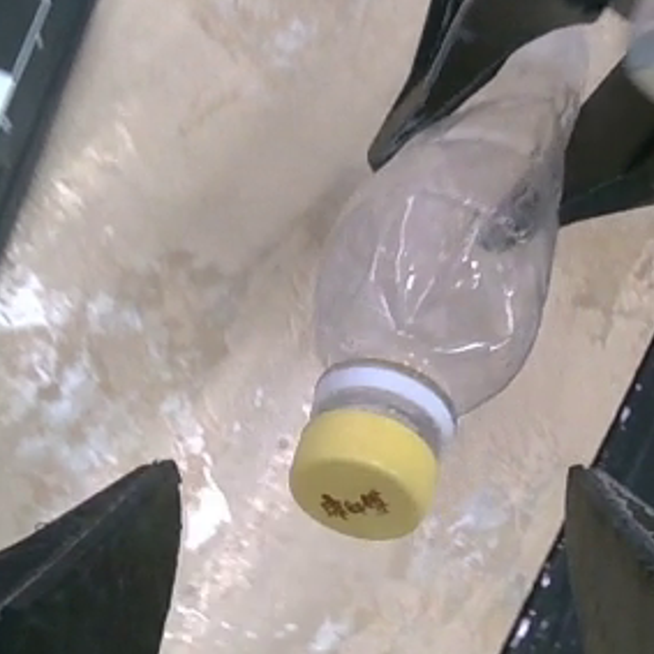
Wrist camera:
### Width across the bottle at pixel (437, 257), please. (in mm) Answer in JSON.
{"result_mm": 55}

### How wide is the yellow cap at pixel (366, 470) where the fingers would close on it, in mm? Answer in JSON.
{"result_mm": 29}

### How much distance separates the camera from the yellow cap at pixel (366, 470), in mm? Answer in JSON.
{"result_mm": 179}

